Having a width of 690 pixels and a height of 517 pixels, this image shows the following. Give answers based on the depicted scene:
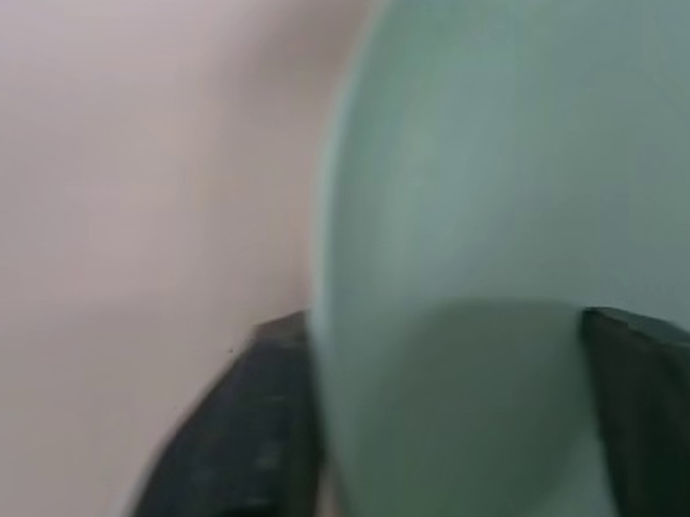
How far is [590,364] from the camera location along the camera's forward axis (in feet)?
0.32

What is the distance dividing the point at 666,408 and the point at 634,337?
1.2 cm

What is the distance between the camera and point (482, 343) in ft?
0.34

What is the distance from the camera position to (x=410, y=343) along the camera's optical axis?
0.327ft

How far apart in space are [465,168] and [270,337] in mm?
41

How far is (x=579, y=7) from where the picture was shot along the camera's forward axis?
111 mm

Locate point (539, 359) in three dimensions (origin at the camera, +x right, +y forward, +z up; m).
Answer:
(0.029, 0.101, -0.015)

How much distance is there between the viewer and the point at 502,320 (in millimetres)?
103

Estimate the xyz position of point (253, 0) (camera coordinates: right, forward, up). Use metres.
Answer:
(-0.014, 0.113, 0.041)

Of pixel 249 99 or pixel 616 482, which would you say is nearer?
pixel 616 482

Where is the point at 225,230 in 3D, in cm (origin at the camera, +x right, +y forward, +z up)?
(-1.7, 10.3, 0.4)

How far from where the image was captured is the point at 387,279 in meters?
0.10

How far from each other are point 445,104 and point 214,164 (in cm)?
3.6

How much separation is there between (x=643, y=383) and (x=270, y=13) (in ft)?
0.26

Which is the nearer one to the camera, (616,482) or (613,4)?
(616,482)

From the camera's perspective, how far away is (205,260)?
10.2 cm

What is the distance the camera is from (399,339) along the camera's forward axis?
0.326 ft

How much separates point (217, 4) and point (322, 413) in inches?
2.67

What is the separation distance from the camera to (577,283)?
0.10 meters

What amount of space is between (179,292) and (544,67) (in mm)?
66
